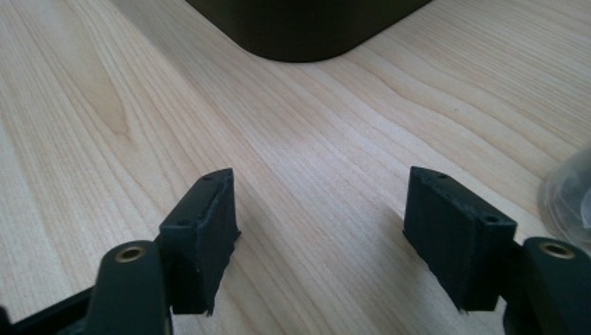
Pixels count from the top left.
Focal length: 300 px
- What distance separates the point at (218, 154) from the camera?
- Approximately 123 mm
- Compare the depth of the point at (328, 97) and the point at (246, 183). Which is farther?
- The point at (328, 97)
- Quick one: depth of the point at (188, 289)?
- Approximately 65 mm
